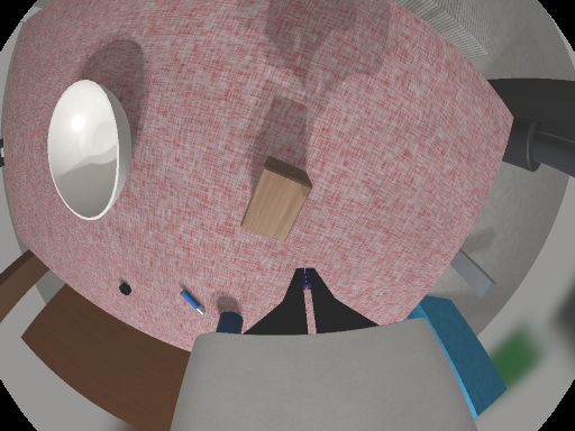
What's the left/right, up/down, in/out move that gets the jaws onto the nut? Left: 10.3 inches; down: 4.9 inches; forward: 3.0 inches
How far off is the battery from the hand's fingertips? 8.0 inches
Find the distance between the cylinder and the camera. 9.5 inches
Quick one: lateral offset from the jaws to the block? Left: 0.7 inches
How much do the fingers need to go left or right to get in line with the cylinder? Left: 3.3 inches
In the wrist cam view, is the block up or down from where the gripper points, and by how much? Up: 1.2 inches
